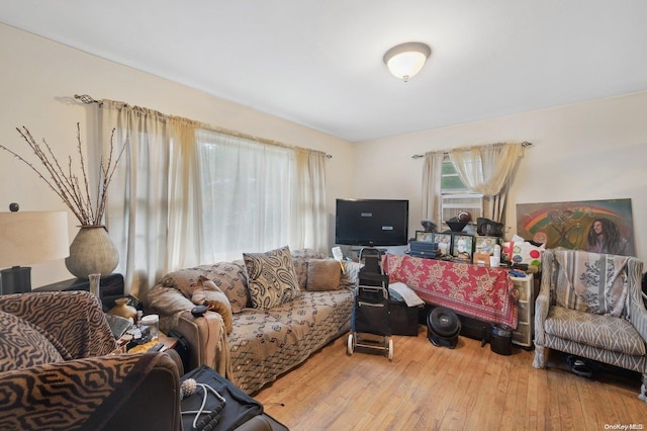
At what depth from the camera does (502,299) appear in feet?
8.14

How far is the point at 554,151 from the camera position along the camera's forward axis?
286 cm

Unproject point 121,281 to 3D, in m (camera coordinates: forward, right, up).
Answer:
(1.84, -1.47, -0.48)

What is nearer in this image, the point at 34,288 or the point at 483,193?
the point at 34,288

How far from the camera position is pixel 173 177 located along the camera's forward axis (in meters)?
2.32

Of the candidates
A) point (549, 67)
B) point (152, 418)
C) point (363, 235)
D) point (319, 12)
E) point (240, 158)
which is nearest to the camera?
point (152, 418)

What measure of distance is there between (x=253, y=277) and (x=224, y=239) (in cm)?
59

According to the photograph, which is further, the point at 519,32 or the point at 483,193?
the point at 483,193

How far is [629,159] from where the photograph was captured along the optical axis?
2.50 metres

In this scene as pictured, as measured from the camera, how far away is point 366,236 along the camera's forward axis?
3617 mm

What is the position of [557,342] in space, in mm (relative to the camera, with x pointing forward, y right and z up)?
(2109, 1946, -1055)

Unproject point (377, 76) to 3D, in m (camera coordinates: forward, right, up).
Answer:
(2.23, 0.48, 1.22)

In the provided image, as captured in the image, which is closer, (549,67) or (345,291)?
(549,67)

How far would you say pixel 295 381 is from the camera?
2029 millimetres

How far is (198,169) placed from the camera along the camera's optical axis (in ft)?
8.22

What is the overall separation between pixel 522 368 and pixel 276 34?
3.31 metres

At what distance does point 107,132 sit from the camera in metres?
1.95

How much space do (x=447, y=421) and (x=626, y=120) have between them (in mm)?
3273

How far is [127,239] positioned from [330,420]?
2.03 meters

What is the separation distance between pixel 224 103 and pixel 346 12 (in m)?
1.73

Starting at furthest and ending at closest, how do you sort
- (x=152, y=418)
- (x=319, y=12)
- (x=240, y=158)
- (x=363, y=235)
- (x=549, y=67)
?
(x=363, y=235) > (x=240, y=158) > (x=549, y=67) > (x=319, y=12) > (x=152, y=418)

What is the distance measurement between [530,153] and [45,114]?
453 cm

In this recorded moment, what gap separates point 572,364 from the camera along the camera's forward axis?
215cm
